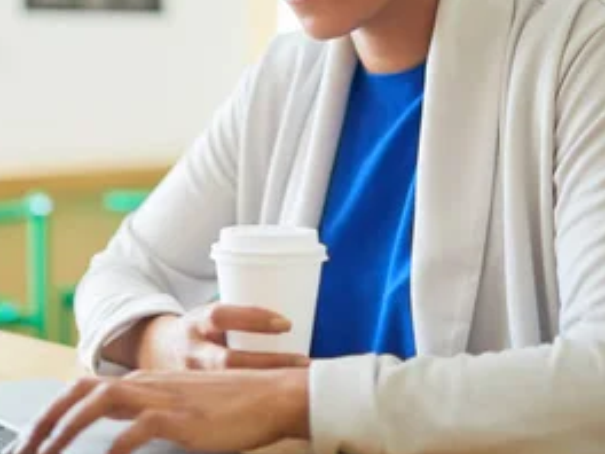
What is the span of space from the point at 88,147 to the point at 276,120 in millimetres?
2638

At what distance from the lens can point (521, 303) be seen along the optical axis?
1159 millimetres

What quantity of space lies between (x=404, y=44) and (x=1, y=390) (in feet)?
1.94

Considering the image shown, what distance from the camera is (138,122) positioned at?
4.14 m

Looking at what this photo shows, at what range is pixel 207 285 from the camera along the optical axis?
58.1 inches

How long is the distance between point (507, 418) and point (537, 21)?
471mm

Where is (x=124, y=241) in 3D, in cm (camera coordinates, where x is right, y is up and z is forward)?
(-21, -2, 143)

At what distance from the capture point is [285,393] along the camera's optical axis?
34.7 inches

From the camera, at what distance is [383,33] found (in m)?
1.35

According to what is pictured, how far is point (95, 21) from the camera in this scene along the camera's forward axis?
3.95m

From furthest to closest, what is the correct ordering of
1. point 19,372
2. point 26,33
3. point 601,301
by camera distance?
1. point 26,33
2. point 19,372
3. point 601,301

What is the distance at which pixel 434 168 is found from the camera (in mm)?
1185

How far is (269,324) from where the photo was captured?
3.23 feet

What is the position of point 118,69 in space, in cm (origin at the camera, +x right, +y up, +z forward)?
(-63, 53, 405)

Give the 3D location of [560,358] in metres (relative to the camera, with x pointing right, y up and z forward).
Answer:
(0.19, -0.10, 0.93)

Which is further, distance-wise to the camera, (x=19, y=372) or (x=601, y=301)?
(x=19, y=372)

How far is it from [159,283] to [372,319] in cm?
27

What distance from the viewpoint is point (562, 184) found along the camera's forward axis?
1.12m

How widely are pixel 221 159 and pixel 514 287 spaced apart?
1.47 feet

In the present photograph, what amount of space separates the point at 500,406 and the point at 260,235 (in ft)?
0.82

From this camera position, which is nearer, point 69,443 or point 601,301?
point 69,443

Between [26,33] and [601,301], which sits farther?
[26,33]

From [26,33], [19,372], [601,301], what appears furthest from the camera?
[26,33]
